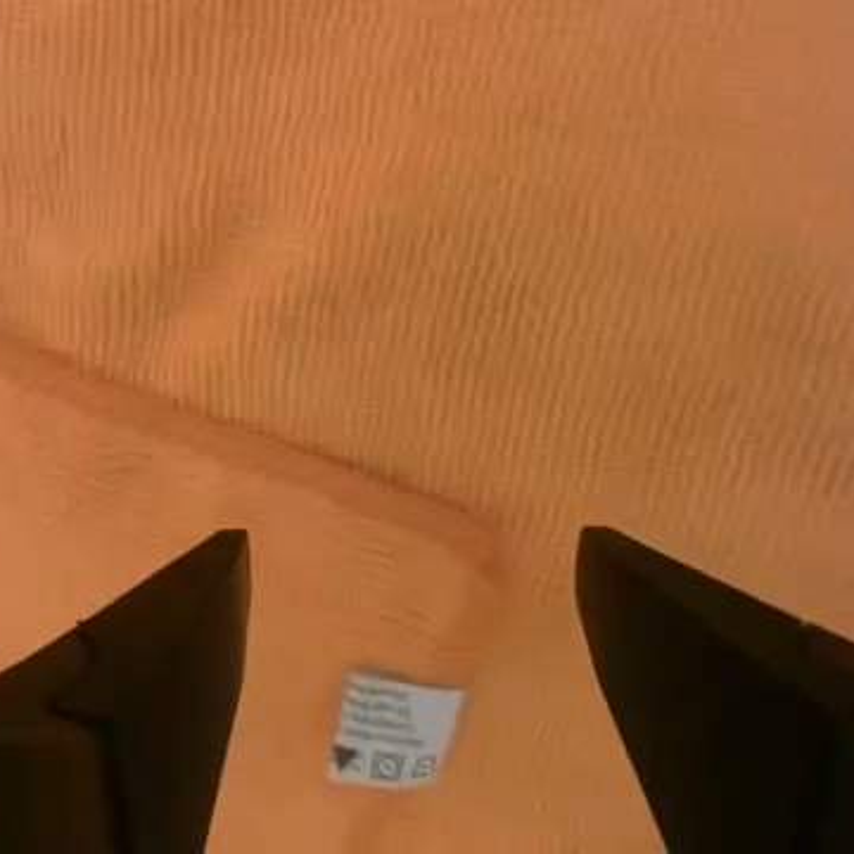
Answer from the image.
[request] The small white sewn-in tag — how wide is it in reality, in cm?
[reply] A gripper closing on the small white sewn-in tag needs an opening of about 2.0 cm.
